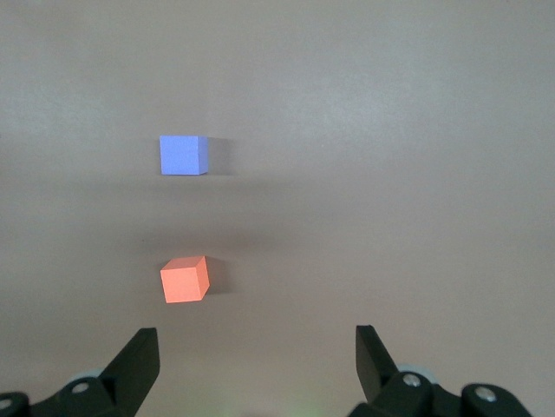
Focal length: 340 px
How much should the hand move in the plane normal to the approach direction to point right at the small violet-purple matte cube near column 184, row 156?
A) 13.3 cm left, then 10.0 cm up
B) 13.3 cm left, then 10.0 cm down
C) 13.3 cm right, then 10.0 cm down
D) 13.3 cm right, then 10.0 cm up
A
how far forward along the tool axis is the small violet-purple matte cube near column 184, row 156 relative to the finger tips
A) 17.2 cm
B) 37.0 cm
B
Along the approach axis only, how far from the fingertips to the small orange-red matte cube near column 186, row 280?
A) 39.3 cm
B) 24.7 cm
A
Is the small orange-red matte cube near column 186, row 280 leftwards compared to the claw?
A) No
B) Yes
B
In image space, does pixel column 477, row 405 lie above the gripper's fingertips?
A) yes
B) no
B
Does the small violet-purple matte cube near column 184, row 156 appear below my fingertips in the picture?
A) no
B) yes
A
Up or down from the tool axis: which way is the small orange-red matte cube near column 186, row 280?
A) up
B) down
B
